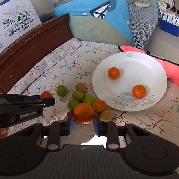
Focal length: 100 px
How far into the scene is the surface at (72, 17), counting from the camera? Use inches. Round it. -> 17 in
the surface at (100, 86) or the surface at (90, 102) nearer to camera -> the surface at (90, 102)
The white plate seen at (139, 63) to the surface at (100, 86), how far? Use inches. Round it. -> 6 in
farther from camera: the white plate seen at (139, 63) or the surface at (30, 22)? -> the surface at (30, 22)
